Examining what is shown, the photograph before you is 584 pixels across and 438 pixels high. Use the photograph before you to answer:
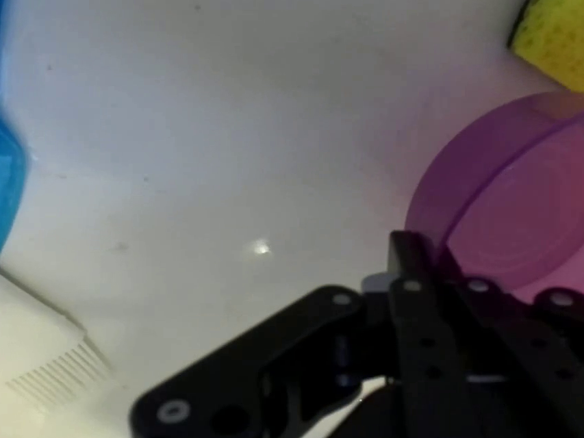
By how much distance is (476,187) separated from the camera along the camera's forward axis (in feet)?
0.452

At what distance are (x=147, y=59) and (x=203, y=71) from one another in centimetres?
1.7

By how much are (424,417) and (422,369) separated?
1.5 cm

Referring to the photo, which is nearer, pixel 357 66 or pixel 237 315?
pixel 357 66

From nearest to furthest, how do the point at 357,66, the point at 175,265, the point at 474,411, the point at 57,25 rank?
the point at 474,411
the point at 57,25
the point at 357,66
the point at 175,265

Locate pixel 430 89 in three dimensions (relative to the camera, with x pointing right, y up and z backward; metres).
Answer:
(0.051, 0.048, -0.182)

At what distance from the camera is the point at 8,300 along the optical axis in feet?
0.633

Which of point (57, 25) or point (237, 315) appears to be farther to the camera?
point (237, 315)

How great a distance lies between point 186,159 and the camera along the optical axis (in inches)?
7.08

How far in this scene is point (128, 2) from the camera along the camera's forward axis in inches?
5.92

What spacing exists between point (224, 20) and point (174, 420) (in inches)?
4.72

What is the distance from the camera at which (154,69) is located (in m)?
0.162

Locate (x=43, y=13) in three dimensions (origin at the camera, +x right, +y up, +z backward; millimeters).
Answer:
(-71, 59, -148)

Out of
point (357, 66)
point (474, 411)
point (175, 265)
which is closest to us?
point (474, 411)

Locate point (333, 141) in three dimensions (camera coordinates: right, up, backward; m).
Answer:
(0.015, 0.029, -0.186)

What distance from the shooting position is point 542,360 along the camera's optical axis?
0.090m

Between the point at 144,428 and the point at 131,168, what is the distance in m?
0.114

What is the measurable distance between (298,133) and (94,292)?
101 millimetres

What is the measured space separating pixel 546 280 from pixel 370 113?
106 millimetres

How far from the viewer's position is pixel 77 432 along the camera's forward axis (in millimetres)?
238

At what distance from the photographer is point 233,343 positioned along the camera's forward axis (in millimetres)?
105

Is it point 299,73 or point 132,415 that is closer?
point 132,415

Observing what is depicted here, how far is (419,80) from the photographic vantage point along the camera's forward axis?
180 millimetres
